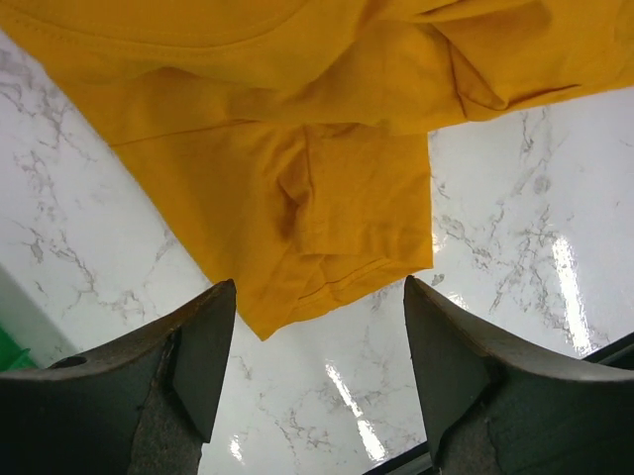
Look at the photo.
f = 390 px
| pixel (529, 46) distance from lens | 180mm. |
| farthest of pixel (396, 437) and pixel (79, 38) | Pixel (396, 437). |
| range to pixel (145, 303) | 232mm. |
